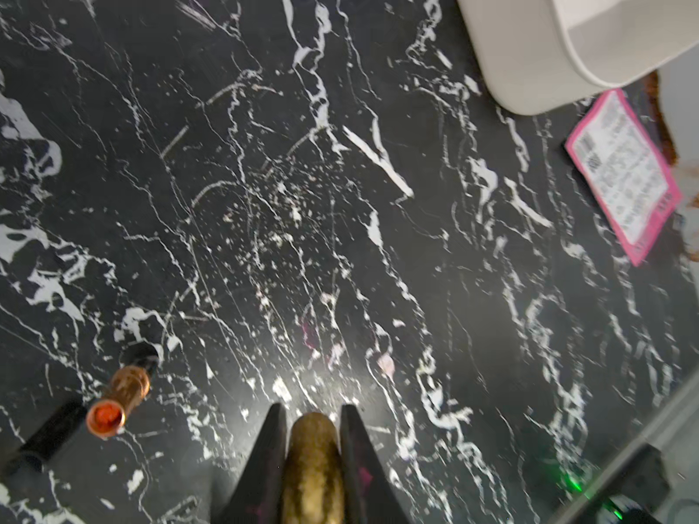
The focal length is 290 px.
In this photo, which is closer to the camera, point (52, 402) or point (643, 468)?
point (52, 402)

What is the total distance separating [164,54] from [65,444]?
25.1cm

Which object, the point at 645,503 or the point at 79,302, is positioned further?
the point at 645,503

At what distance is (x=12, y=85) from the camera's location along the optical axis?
0.502 ft

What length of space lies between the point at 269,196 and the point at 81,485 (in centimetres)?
22.2

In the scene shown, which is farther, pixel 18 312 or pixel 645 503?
pixel 645 503

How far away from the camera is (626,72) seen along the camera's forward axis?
0.26m

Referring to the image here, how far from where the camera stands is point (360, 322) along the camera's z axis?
249 millimetres

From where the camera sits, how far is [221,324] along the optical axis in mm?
207

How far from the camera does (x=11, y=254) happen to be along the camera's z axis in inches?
6.19

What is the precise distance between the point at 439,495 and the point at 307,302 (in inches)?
8.57

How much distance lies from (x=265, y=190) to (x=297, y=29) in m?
0.12

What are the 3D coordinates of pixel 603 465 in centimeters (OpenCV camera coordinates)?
(29.0, 21.9, 37.6)

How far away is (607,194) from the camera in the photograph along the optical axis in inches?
13.95

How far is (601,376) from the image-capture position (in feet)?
1.21

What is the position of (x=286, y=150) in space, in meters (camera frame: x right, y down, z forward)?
(-0.049, -0.080, 0.219)

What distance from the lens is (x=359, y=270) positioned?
247 mm
